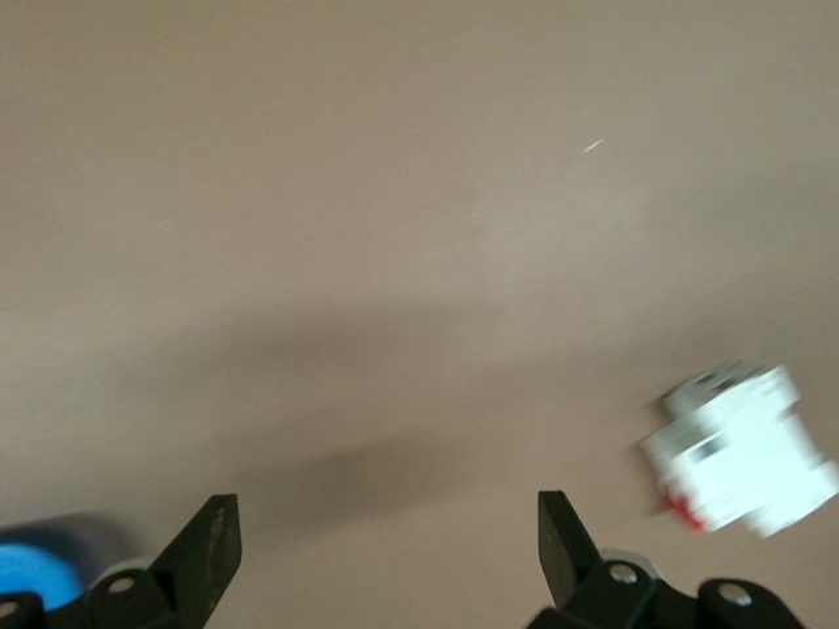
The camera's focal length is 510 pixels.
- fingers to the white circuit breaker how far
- 0.191 meters
